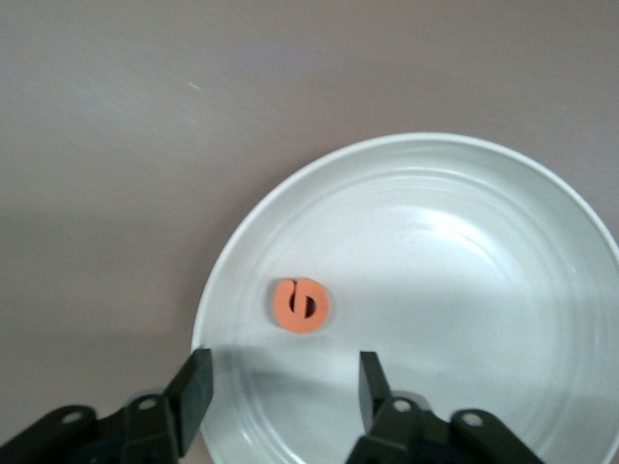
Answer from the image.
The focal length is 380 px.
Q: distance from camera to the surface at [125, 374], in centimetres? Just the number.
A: 18.1
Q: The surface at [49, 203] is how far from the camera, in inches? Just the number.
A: 6.8
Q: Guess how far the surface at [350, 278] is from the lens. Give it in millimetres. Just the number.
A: 178
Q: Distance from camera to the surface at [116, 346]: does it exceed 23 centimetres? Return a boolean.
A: false
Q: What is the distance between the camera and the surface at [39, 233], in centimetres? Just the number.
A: 17.5
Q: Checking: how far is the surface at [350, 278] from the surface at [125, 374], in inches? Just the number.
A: 4.7
